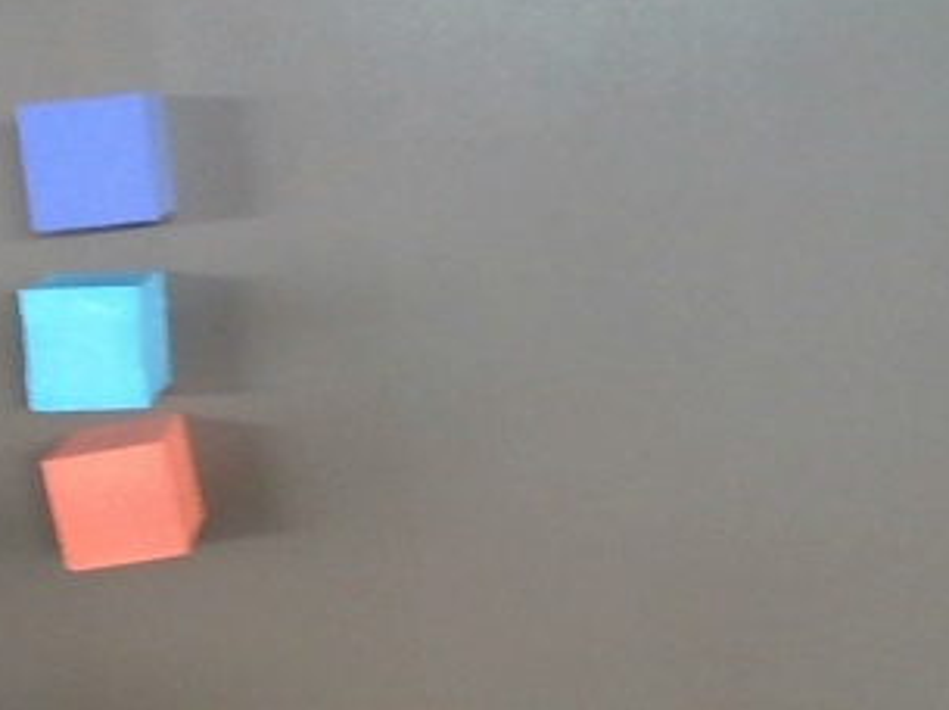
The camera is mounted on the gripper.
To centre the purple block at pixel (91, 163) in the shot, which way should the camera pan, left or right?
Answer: Left
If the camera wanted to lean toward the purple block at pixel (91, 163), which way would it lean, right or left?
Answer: Left
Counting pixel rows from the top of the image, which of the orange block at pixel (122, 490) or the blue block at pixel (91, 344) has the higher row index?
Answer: The orange block
